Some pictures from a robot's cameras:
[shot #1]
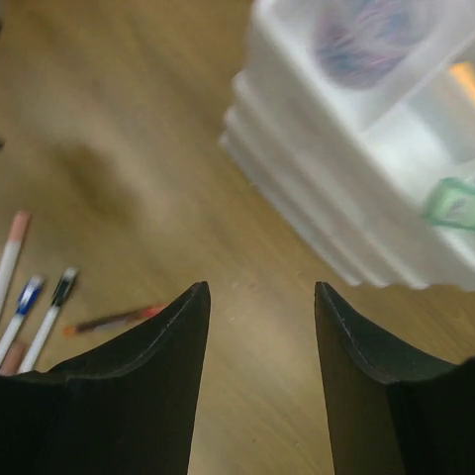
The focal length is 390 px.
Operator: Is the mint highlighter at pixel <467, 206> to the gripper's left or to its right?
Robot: right
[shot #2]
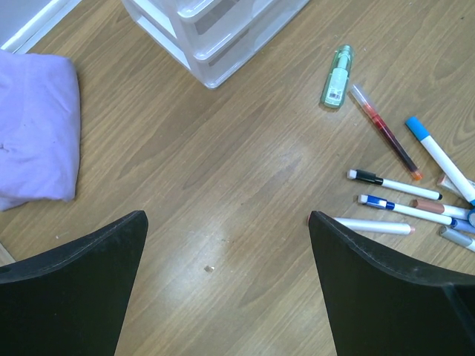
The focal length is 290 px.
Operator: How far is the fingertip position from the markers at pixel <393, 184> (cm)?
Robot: 27.1
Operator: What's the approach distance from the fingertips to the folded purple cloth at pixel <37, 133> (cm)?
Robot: 18.8
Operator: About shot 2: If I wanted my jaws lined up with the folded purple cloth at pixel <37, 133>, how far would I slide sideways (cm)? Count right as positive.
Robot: -23.9
